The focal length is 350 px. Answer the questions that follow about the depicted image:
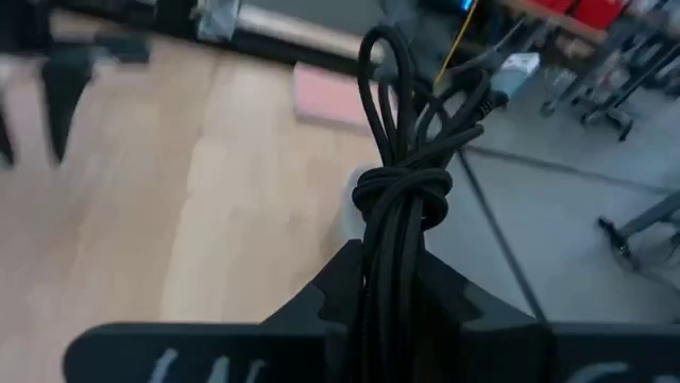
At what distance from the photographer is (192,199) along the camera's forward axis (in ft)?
1.134

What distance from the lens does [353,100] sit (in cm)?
54.8

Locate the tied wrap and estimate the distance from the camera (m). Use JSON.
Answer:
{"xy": [395, 239], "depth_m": 0.091}

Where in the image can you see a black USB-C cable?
(402, 192)

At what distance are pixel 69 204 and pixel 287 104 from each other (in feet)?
0.956

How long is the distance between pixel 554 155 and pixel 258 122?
285.1 cm

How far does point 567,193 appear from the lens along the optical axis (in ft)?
7.808

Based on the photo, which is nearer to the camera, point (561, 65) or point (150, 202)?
point (150, 202)

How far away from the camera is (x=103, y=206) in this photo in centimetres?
30.9

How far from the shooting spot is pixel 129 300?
0.878 ft

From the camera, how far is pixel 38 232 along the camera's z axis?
0.908 feet

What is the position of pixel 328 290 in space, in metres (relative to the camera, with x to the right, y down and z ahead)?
(-0.002, 0.020, 0.071)

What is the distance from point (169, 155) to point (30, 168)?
11.5 centimetres

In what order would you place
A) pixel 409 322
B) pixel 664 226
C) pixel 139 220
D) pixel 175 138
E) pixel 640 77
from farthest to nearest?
pixel 640 77
pixel 664 226
pixel 175 138
pixel 139 220
pixel 409 322

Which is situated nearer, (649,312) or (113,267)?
(113,267)

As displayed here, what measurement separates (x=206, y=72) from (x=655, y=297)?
8.499 ft

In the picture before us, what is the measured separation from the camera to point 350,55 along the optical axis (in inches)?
24.98

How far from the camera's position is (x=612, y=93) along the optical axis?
3208 millimetres

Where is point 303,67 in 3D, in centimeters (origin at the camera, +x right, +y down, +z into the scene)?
(-6.1, -20.6, 56.1)
